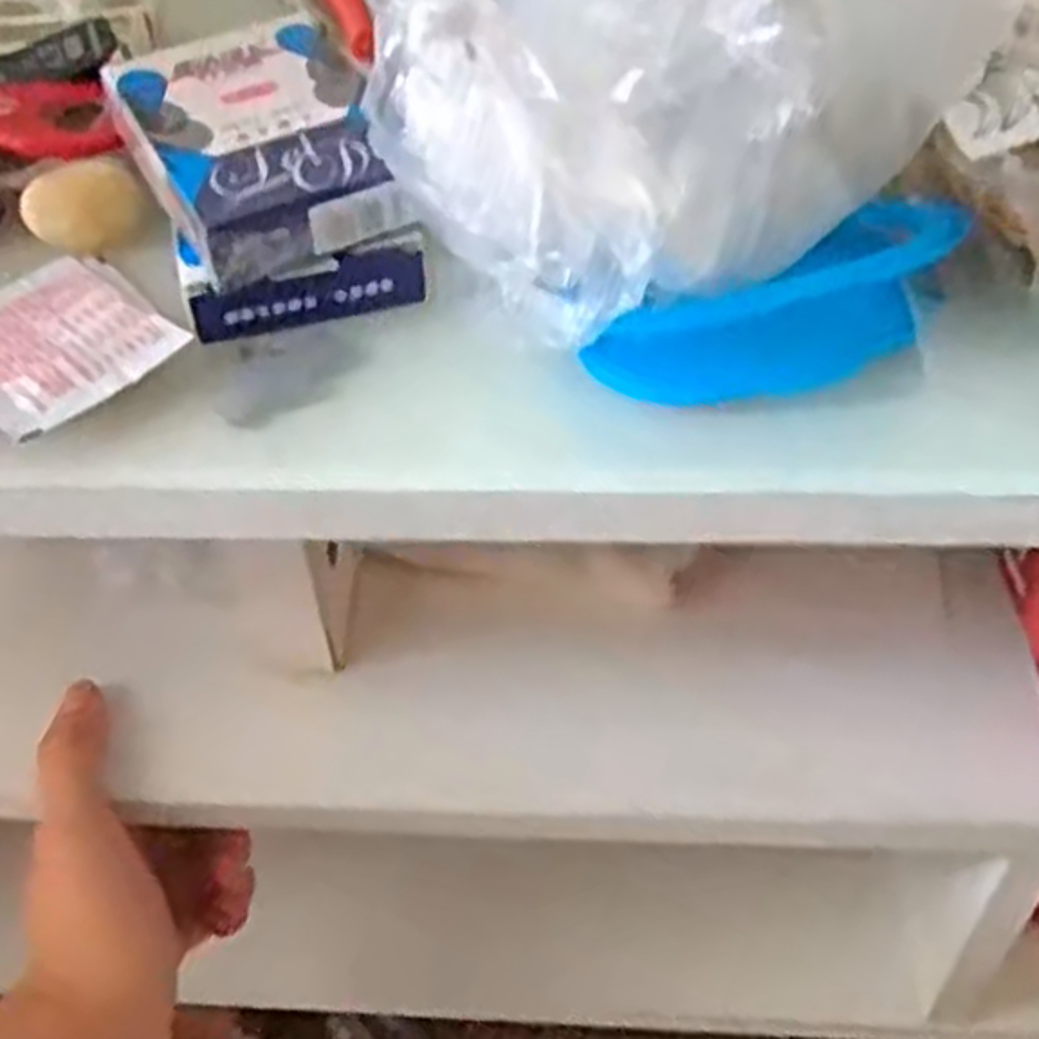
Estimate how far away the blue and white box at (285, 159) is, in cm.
32.4
